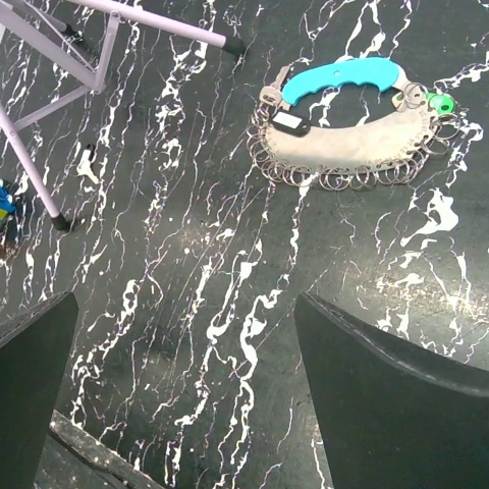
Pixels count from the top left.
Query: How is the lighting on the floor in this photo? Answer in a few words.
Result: Fairly bright, with some soft glare.
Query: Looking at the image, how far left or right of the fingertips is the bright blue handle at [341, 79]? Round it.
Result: 16 cm right
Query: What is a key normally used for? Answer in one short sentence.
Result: It is used to open or close a lock.
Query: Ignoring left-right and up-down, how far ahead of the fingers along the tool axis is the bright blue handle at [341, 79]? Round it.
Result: 32 cm
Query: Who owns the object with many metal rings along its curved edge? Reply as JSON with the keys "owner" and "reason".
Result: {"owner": null, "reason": "The photo doesn't show who it belongs to."}
